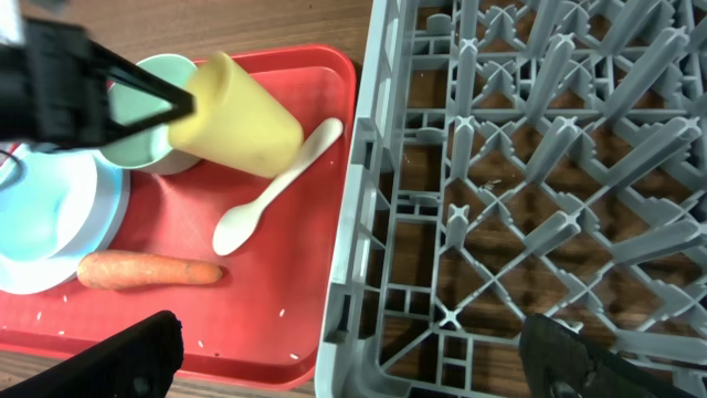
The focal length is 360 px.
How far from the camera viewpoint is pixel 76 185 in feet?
1.25

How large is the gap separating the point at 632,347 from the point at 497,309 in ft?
0.25

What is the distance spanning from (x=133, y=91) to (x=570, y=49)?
1.225 ft

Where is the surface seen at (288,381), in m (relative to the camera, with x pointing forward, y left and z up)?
(0.251, 0.043, -0.130)

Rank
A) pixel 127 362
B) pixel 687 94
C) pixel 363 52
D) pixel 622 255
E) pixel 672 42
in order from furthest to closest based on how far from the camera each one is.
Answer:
pixel 363 52, pixel 687 94, pixel 622 255, pixel 672 42, pixel 127 362

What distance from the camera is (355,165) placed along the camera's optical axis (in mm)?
202

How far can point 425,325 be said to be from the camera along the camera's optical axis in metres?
0.25

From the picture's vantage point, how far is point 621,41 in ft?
0.84

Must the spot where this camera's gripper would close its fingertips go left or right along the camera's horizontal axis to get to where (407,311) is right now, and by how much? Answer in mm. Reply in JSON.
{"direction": "right", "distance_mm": 41}

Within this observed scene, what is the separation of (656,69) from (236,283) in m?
0.33

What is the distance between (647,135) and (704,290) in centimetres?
10.3

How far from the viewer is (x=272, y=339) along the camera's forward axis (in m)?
0.28

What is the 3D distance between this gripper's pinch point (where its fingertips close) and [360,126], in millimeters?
143

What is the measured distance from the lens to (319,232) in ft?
0.97

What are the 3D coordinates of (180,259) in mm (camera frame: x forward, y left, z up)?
(308, 146, -53)

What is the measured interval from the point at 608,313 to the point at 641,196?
0.08m

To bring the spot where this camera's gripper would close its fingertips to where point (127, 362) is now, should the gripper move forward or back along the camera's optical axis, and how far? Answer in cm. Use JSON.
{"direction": "back", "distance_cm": 2.2}

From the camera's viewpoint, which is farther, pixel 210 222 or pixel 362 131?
pixel 210 222

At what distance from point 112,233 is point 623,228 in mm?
425

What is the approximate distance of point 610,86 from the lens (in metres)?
0.26

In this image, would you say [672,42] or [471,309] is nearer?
[672,42]

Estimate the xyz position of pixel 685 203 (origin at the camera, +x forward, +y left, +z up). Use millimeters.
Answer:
(234, -221, -4)

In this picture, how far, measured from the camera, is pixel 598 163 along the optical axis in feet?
0.82

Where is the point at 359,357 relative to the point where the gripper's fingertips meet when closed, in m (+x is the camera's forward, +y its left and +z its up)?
(0.113, -0.006, -0.058)

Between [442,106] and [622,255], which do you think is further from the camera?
[442,106]

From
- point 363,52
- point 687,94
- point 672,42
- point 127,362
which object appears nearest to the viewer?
point 127,362

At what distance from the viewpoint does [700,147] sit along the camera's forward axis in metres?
0.23
